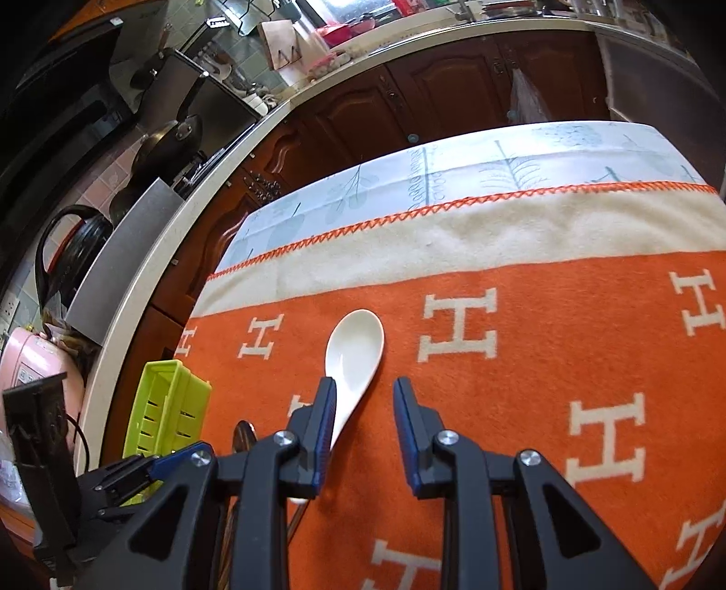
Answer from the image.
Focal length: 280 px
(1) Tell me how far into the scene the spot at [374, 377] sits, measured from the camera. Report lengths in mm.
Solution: 164mm
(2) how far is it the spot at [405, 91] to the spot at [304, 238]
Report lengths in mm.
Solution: 747mm
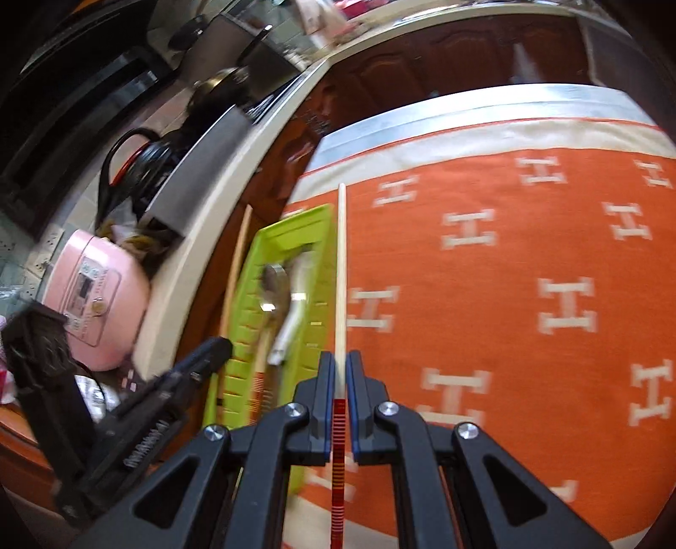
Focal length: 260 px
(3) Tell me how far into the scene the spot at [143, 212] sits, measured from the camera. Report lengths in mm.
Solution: 422mm
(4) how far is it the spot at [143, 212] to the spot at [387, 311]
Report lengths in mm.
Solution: 539mm
